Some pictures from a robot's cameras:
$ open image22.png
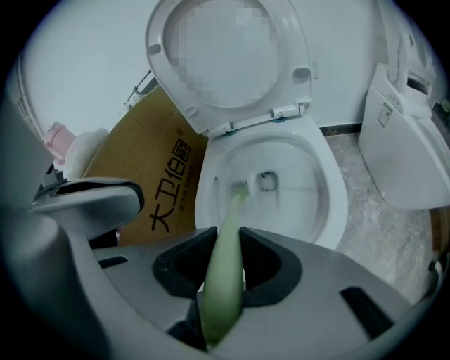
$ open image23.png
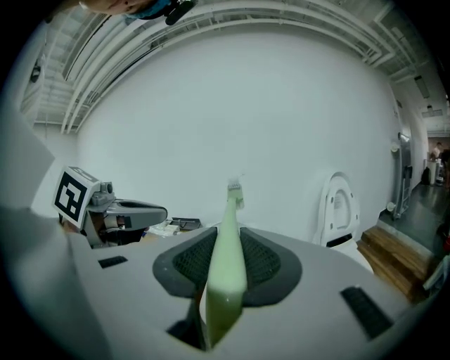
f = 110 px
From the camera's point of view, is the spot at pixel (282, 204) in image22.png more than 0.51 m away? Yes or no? No
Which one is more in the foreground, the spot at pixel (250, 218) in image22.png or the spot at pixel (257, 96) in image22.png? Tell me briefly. Looks like the spot at pixel (257, 96) in image22.png.
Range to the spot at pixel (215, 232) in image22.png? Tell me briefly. The depth is 0.096 m.
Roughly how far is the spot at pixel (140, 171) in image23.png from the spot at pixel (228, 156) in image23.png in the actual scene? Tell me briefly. Around 0.860 m, point to point.
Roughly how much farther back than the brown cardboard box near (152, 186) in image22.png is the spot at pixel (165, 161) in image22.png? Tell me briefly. The spot at pixel (165, 161) in image22.png is 0.049 m farther back.
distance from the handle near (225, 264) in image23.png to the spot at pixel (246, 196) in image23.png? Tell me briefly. Estimated: 0.727 m.
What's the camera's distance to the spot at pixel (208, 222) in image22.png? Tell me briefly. It's about 0.249 m away.
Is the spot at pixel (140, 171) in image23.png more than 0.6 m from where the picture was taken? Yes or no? Yes
